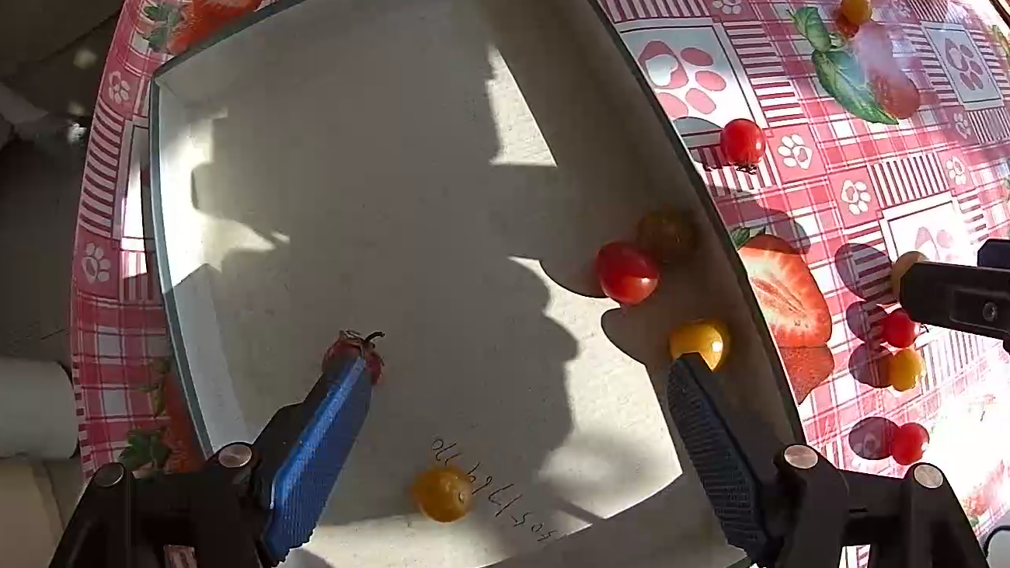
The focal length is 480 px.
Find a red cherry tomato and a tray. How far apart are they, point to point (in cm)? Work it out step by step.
Red cherry tomato: at (628, 274), depth ≈ 17.3 cm
Tray: at (416, 148), depth ≈ 20.5 cm
Offset across the image ≈ 10.0 cm
Depth offset = 20.5 − 17.3 = 3.2 cm
Distance = √(offset across the image² + depth offset²) = √(10.0² + 3.2²) = 10.5 cm
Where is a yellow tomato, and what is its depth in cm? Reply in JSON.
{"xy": [705, 337], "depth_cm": 16.3}
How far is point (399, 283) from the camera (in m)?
0.190
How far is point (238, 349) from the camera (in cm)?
18.2
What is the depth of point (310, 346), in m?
0.183
